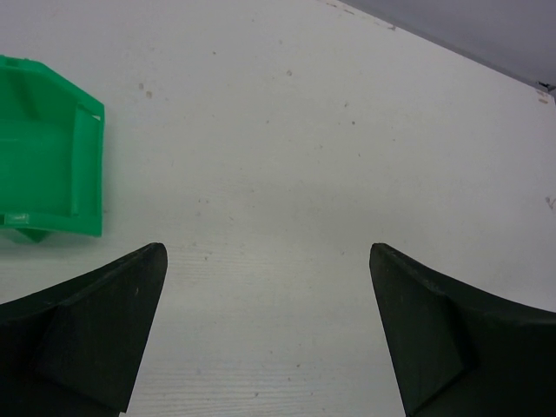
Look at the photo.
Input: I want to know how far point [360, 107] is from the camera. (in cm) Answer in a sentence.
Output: Its depth is about 48.3 cm.
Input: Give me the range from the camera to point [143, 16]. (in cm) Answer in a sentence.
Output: It's 37.6 cm away.
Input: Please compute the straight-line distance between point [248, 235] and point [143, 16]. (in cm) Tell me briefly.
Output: Close to 27.2 cm.
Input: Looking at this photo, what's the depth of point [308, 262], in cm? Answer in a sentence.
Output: Point [308, 262] sits about 38.3 cm away.
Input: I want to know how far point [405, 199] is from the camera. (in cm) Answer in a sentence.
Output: I'd say 47.5 cm.
